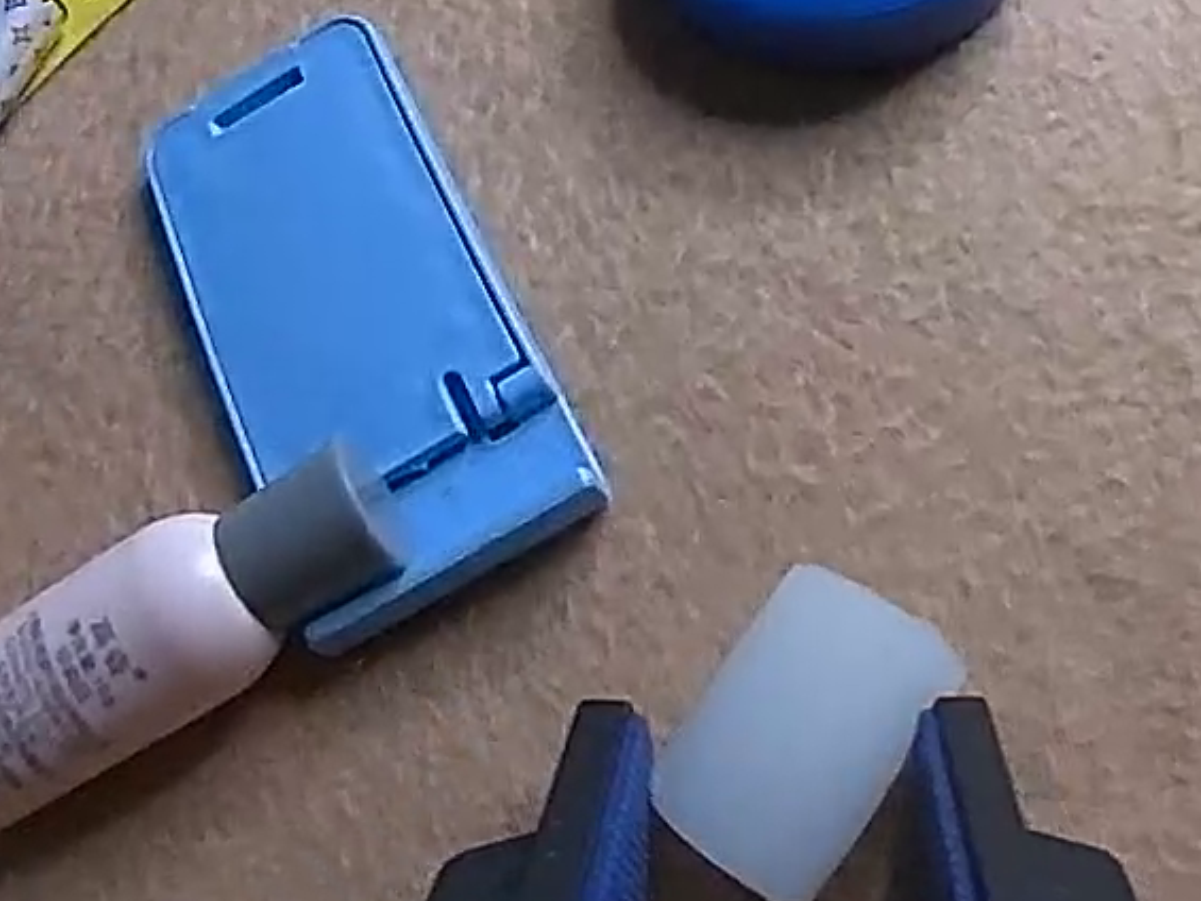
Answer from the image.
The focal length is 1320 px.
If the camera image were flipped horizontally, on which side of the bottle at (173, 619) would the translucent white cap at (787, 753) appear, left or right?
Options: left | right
left
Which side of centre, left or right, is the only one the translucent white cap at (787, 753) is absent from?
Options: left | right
left
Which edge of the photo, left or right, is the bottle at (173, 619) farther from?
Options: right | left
right
